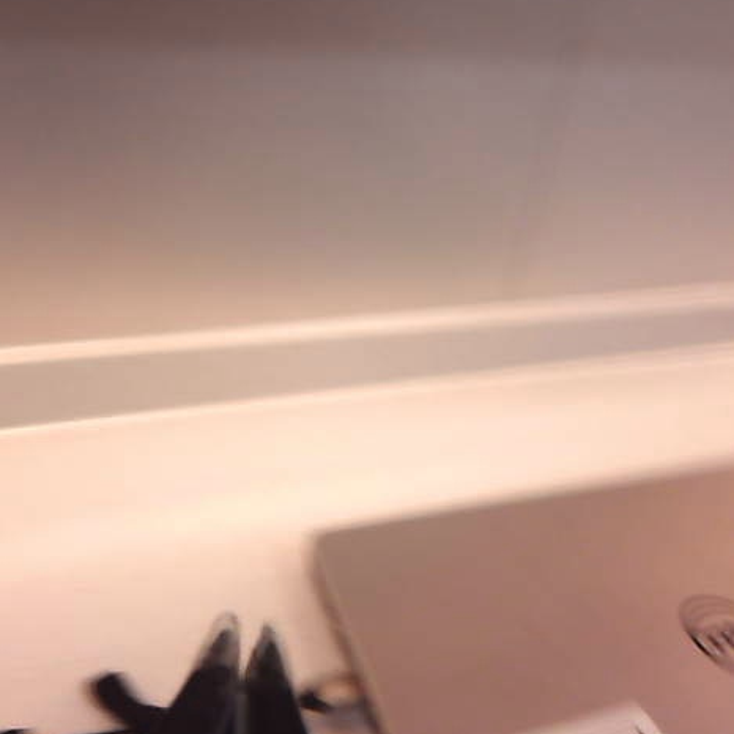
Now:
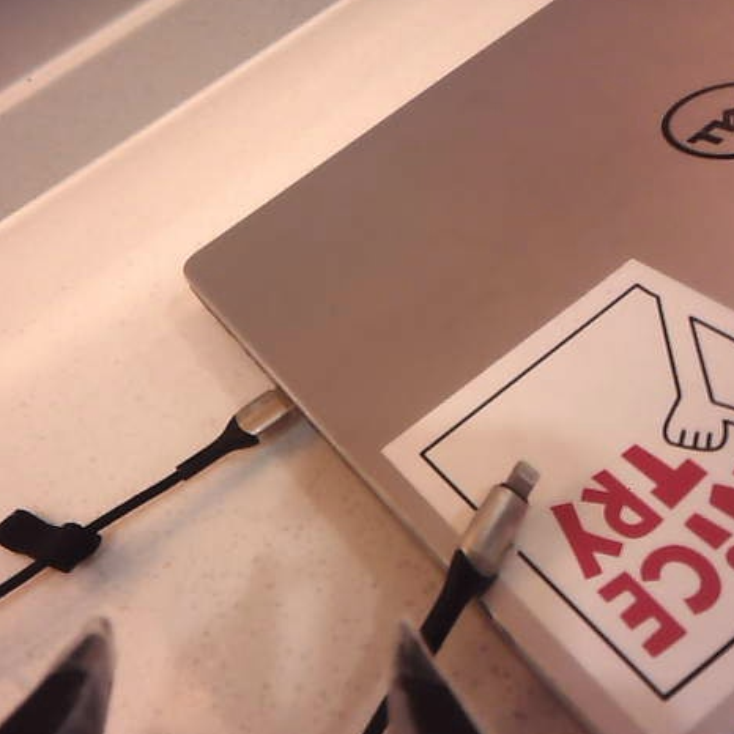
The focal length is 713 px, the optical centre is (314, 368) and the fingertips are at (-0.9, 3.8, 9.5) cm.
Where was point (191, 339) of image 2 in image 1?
[287, 590]
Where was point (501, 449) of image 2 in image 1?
out of view
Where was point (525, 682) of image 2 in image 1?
out of view
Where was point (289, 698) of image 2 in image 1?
out of view
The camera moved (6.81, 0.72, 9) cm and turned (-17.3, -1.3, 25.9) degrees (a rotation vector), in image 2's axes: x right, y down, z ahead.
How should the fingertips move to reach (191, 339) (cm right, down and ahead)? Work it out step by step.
In image 1: (287, 590)
Lens distortion: small
Without the rotation = (287, 590) rotated by (17.3, 1.3, -25.9) degrees = (352, 361)
Parallax in x = 352 - 191 = 161 px
Pixels from centre = 352 - 314 = 38 px
Depth = (focal length * move right - pixels from centre * move ahead) / parallax = (713 * 6.81 - 38 * 9) / 161 = (4855.53 - 342) / 161 = 4513.53 / 161 = 28.0 cm
Right of the camera = (x - centre x) * depth / focal length = (191 - 314) * 28.0 / 713 = -4.8 cm
Down from the camera = (y - centre y) * depth / focal length = (339 - 368) * 28.0 / 713 = -1.1 cm
From the fingertips = (right, down, depth) - fingertips = (-4.8, -1.1, 28.0) - (-0.9, 3.8, 9.5) = (-3.9, -4.9, 18.5) cm
Between the fingers? no
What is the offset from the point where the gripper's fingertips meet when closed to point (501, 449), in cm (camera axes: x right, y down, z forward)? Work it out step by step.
In image 1: out of view, so can't triangulate
Depth by eye ~ 17.9 cm
Right of the camera = (x - centre x) * depth / focal length = (501 - 314) * 17.9 / 713 = 4.7 cm
Down from the camera = (y - centre y) * depth / focal length = (449 - 368) * 17.9 / 713 = 2.0 cm
From the fingertips = (right, down, depth) - fingertips = (4.7, 2.0, 17.9) - (-0.9, 3.8, 9.5) = (5.6, -1.8, 8.4) cm
Between the fingers? no
